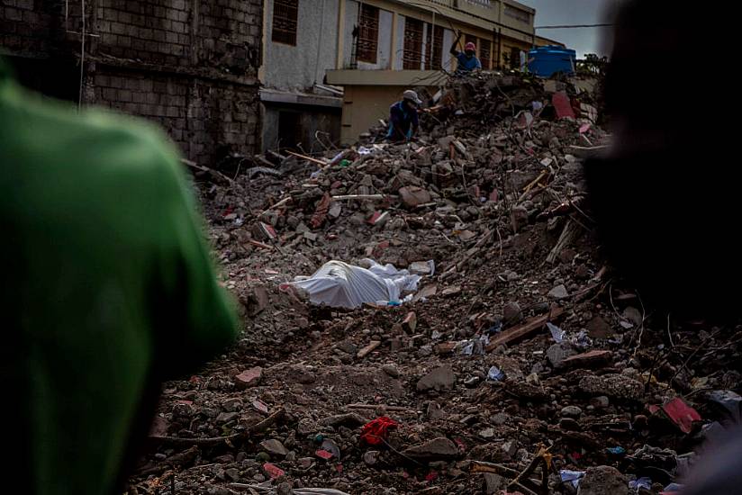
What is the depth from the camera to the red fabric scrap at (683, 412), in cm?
497.7
